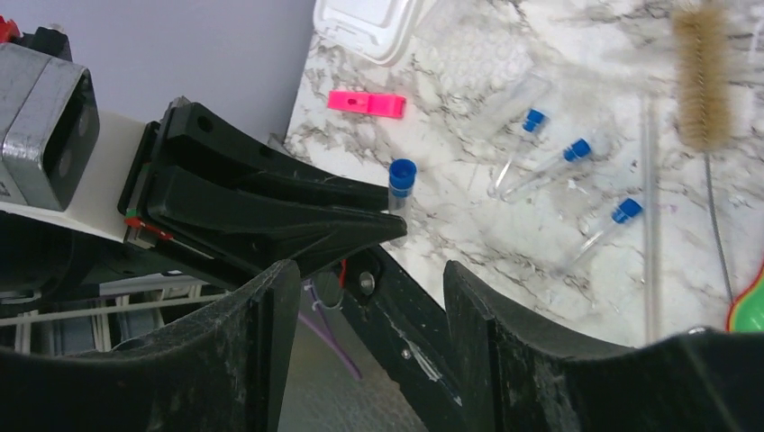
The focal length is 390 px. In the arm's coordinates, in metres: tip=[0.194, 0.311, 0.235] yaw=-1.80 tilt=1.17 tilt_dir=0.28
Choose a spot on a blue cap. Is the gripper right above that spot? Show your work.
Blue cap: pixel (630, 209)
Spot straight below the gripper: (602, 254)
Error right in the image: about 0.023 m
Error up in the image: about 0.032 m
Image right, in the arm's axes = (cos(yaw), sin(yaw)) = (cos(-1.80), sin(-1.80)) = (-0.227, -0.974)
Image up, in the arm's axes = (-sin(yaw), cos(yaw)) = (0.974, -0.227)
Move = error right * image right + error up * image up = 0.023 * (-0.227, -0.974) + 0.032 * (0.974, -0.227) = (0.026, -0.030) m
New position = tip + move = (0.194, 0.311) + (0.026, -0.030) = (0.220, 0.281) m
Length of the move = sqrt(0.026^2 + (-0.030)^2) = 0.040 m
Lined up (within 0.02 m)? 0.040 >= 0.02, so no
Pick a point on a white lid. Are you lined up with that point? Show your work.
White lid: pixel (364, 24)
Spot straight below the gripper: (602, 254)
Error right in the image: about -0.259 m
Error up in the image: about 0.286 m
Image right, in the arm's axes = (cos(yaw), sin(yaw)) = (cos(-1.80), sin(-1.80)) = (-0.227, -0.974)
Image up, in the arm's axes = (-sin(yaw), cos(yaw)) = (0.974, -0.227)
Move = error right * image right + error up * image up = -0.259 * (-0.227, -0.974) + 0.286 * (0.974, -0.227) = (0.337, 0.187) m
New position = tip + move = (0.194, 0.311) + (0.337, 0.187) = (0.531, 0.498) m
Length of the move = sqrt(0.337^2 + 0.187^2) = 0.385 m
Lined up (within 0.02 m)? 0.385 >= 0.02, so no
